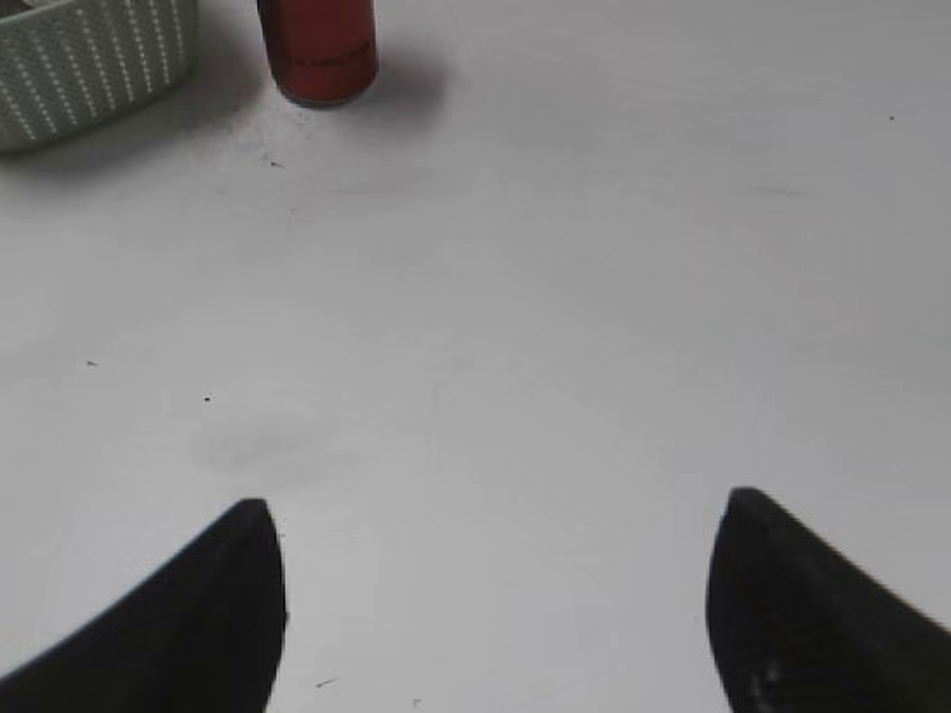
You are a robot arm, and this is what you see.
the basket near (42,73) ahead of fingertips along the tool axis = 30 cm
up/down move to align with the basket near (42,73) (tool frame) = up: 4 cm
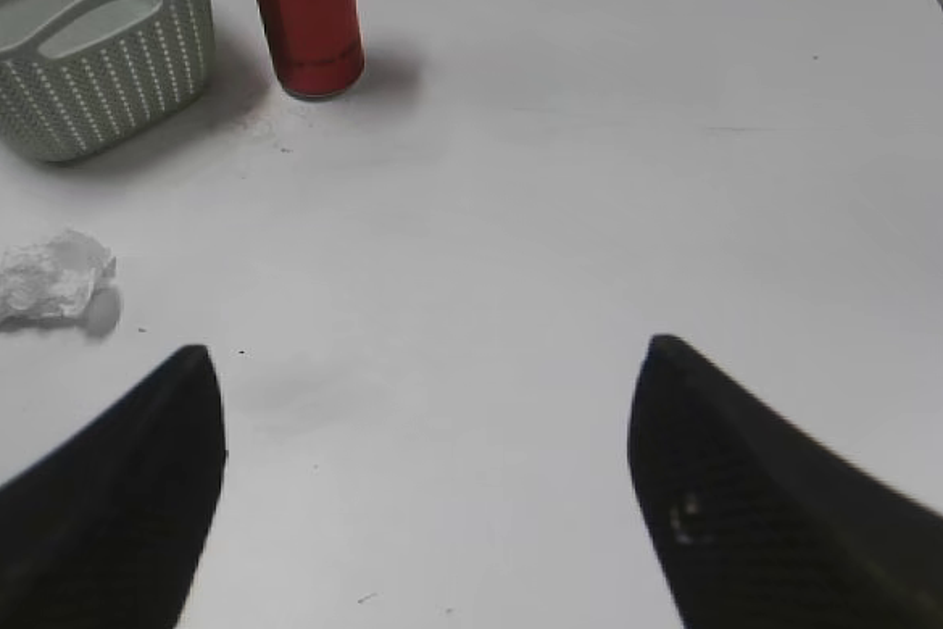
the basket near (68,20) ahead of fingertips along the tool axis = 30 cm
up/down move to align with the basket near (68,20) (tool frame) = up: 1 cm
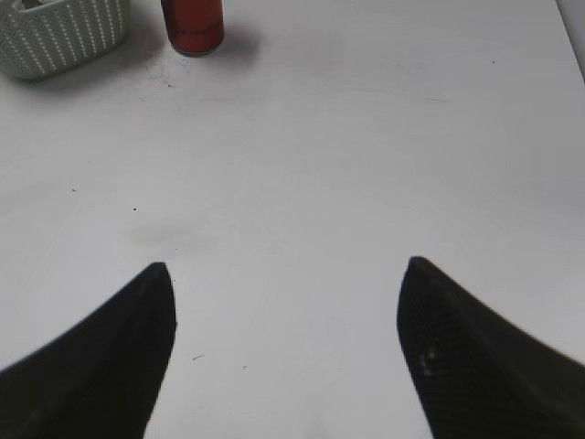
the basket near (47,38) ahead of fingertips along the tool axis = 30 cm
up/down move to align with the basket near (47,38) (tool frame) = up: 4 cm
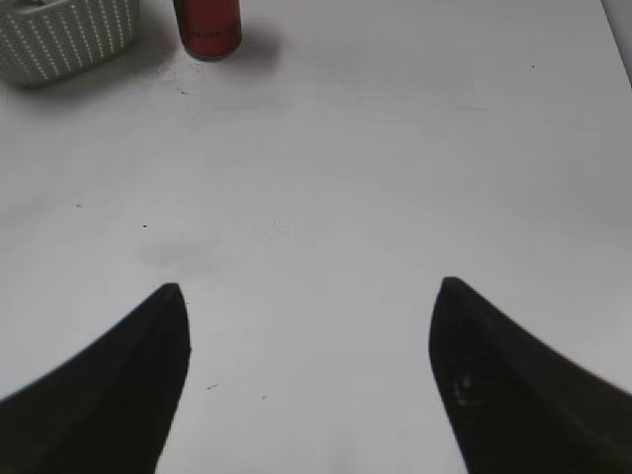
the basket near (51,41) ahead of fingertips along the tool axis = 30 cm
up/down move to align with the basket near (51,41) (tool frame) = up: 4 cm
